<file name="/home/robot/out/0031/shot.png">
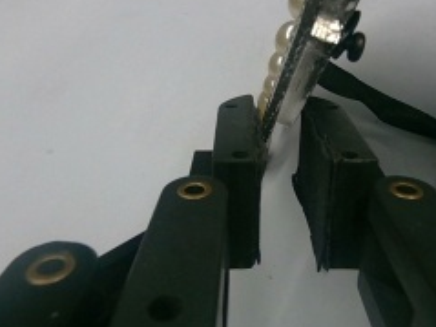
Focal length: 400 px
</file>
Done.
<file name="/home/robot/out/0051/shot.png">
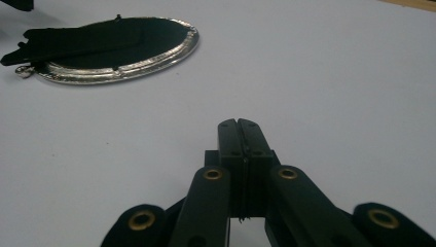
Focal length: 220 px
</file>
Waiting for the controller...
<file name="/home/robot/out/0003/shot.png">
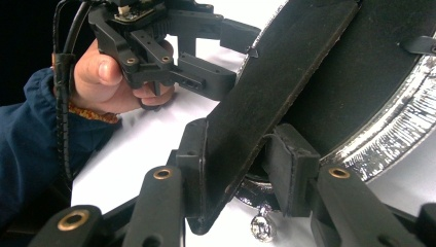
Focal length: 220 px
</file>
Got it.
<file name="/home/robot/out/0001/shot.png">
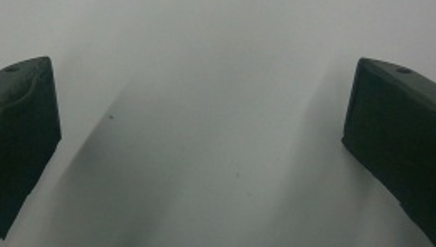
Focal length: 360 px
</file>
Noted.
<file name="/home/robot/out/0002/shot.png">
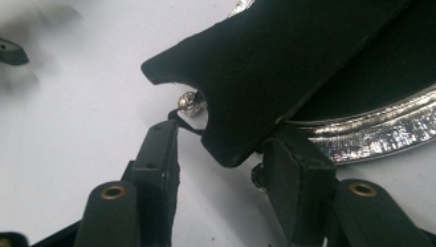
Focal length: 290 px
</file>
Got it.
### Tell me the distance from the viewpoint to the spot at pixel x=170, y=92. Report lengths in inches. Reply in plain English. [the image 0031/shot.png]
The z-distance from the camera to the spot at pixel x=170, y=92 is 7.7 inches.

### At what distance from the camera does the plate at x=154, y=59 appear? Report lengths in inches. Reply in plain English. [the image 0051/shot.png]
The distance between the camera and the plate at x=154, y=59 comes out to 8.7 inches.

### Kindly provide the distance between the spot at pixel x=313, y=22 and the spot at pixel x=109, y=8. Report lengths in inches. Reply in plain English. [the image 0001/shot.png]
The real-world distance between the spot at pixel x=313, y=22 and the spot at pixel x=109, y=8 is approximately 2.7 inches.

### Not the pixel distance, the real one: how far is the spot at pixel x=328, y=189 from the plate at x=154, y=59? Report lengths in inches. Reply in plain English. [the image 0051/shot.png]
The estimated distance from the plate at x=154, y=59 to the spot at pixel x=328, y=189 is 7.4 inches.

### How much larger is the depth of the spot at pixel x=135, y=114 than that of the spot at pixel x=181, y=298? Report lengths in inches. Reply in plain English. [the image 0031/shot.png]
The extra depth of the spot at pixel x=135, y=114 over the spot at pixel x=181, y=298 is 5.4 inches.

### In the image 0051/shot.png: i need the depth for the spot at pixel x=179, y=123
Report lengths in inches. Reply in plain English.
The z-distance from the camera to the spot at pixel x=179, y=123 is 7.0 inches.

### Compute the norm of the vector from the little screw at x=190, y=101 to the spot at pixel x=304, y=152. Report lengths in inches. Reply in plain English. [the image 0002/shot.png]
distance from the little screw at x=190, y=101 to the spot at pixel x=304, y=152 is roughly 2.9 inches

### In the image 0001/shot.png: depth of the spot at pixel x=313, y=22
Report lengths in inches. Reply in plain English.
The z-distance from the camera to the spot at pixel x=313, y=22 is 4.6 inches.

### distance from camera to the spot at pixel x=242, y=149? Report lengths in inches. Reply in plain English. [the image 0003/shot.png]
From the lens, the spot at pixel x=242, y=149 is about 3.6 inches away.

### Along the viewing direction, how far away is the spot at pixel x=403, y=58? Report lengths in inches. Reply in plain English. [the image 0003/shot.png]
Measured from the camera, the spot at pixel x=403, y=58 is 2.9 inches away.

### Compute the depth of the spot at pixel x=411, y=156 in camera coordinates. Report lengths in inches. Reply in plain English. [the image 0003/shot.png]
From the lens, the spot at pixel x=411, y=156 is about 3.9 inches away.

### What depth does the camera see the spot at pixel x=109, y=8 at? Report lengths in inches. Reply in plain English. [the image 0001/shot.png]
The camera depth at the spot at pixel x=109, y=8 is 4.7 inches.

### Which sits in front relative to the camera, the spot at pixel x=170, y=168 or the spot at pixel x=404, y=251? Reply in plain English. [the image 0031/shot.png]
Of the two, the spot at pixel x=170, y=168 and the spot at pixel x=404, y=251, the one nearest the camera is the spot at pixel x=404, y=251.

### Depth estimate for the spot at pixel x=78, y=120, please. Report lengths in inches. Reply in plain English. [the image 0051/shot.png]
The spot at pixel x=78, y=120 lies at roughly 7.2 inches from the camera.

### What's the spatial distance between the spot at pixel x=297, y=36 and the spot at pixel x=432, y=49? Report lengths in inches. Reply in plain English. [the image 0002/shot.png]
From the spot at pixel x=297, y=36 to the spot at pixel x=432, y=49 it is 2.0 inches.

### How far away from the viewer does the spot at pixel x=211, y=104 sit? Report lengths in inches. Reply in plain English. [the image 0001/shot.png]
The spot at pixel x=211, y=104 is at a depth of 4.3 inches.

